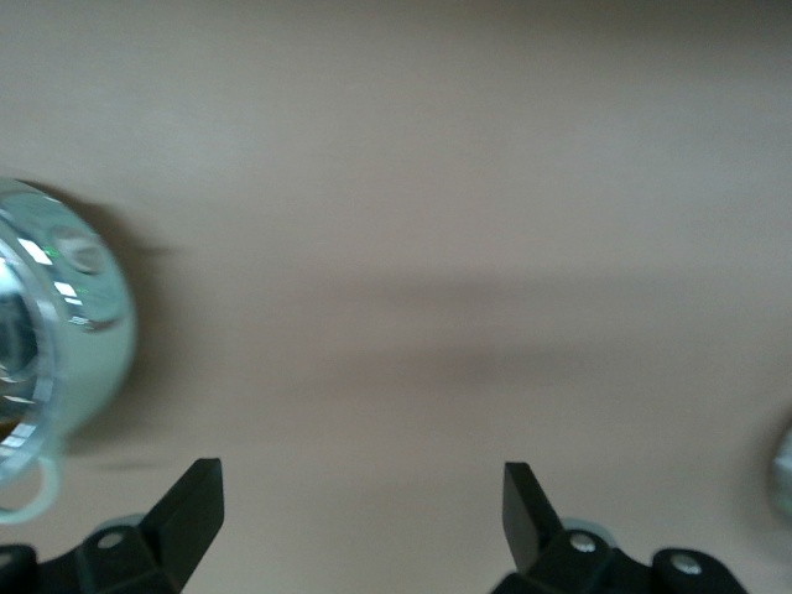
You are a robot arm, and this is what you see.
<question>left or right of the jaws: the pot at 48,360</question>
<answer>Left for the pot at 48,360.</answer>
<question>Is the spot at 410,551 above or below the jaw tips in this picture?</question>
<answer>The spot at 410,551 appears below the jaw tips in the picture.</answer>
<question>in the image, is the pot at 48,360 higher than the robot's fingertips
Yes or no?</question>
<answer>Yes.</answer>
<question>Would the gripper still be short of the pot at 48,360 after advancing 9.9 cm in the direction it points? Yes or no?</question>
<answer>yes</answer>
